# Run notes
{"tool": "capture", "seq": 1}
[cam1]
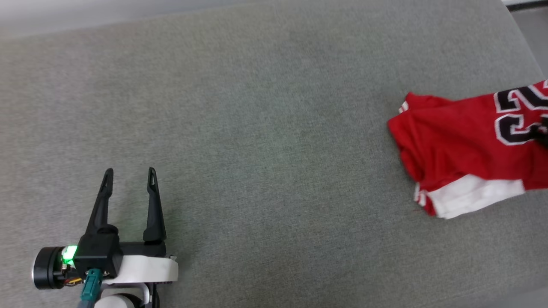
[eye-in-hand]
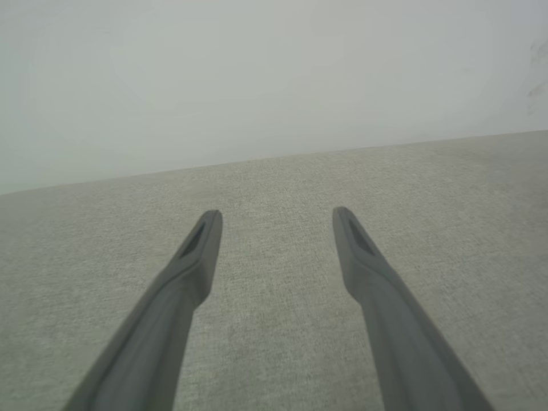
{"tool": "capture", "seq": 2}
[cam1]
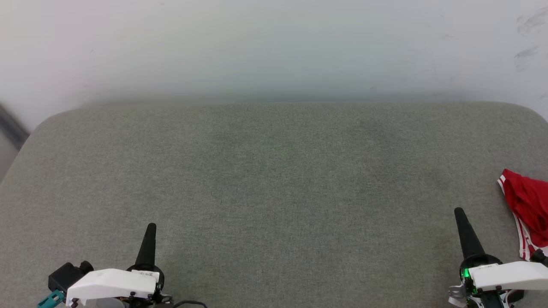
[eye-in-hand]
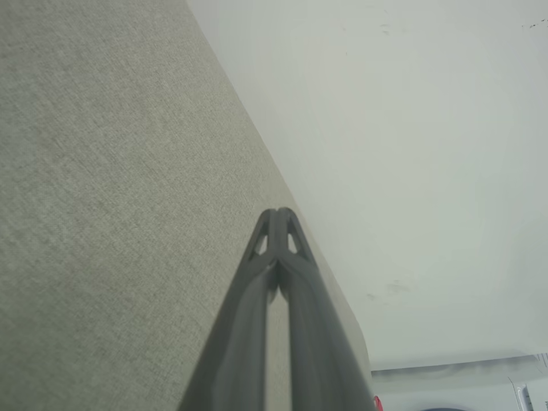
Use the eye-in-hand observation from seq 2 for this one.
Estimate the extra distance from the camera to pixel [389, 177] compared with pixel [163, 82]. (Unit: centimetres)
42.0
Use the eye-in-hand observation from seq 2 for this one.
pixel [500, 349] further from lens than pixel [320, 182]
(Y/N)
Y
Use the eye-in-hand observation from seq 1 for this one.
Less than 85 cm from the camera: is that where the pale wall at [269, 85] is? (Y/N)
Y
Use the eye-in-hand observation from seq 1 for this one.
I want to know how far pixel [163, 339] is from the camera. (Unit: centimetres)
6.7
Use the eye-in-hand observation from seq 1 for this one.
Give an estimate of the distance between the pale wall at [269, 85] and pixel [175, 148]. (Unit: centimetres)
21.1
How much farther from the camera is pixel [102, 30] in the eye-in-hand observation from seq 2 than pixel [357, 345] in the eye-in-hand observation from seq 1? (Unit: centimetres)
4.9
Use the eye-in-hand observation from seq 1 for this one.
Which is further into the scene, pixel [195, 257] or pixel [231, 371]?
pixel [231, 371]
